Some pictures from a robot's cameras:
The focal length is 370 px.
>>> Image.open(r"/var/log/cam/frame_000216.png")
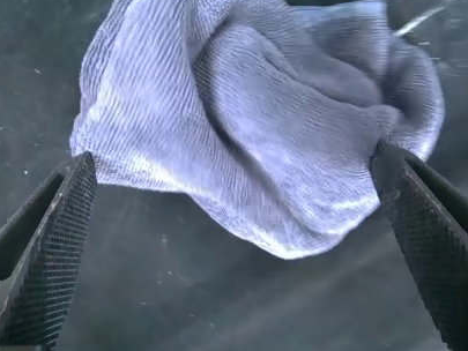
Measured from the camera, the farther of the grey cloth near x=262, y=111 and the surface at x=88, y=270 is the surface at x=88, y=270.
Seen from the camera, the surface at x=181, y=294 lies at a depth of 18.6 cm.
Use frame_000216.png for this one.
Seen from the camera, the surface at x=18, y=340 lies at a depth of 6.7 cm.
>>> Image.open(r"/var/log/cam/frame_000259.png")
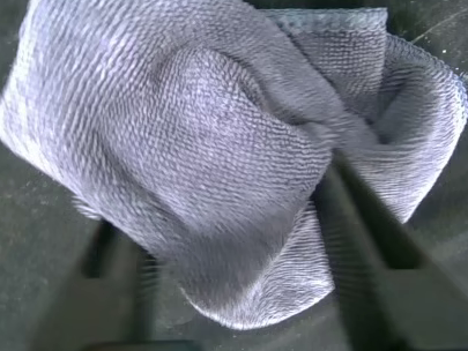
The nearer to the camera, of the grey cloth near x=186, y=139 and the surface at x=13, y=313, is the grey cloth near x=186, y=139.
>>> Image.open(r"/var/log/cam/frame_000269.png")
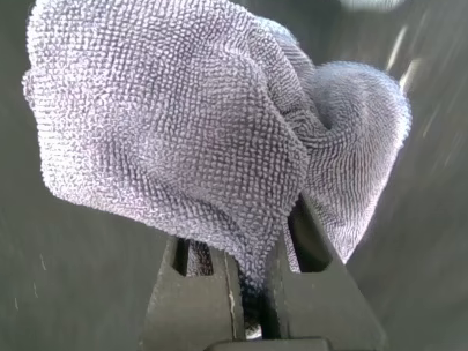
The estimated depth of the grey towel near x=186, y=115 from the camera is 7.9 cm.
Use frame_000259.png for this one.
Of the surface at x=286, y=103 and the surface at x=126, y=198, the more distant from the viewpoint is the surface at x=286, y=103.
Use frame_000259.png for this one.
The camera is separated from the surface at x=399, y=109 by 11.5 cm.
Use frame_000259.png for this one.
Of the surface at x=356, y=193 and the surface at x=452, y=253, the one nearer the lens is the surface at x=356, y=193.
